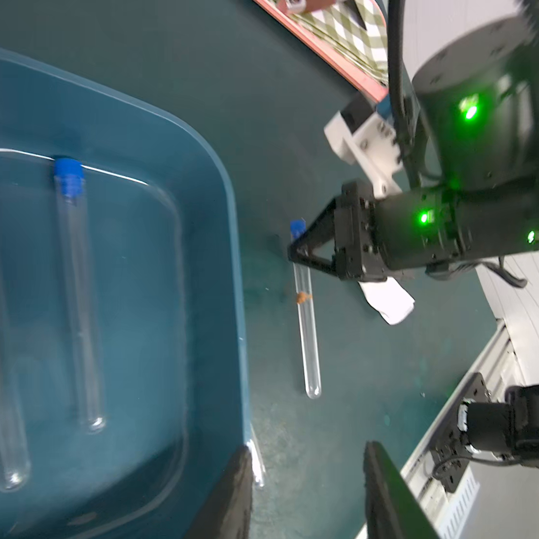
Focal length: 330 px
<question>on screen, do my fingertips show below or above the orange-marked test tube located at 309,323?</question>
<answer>Below.</answer>
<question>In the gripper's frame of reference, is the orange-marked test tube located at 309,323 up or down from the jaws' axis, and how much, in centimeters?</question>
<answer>Down 9.7 centimeters.</answer>
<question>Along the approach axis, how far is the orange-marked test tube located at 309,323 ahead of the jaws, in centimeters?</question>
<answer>About 21.4 centimeters.</answer>
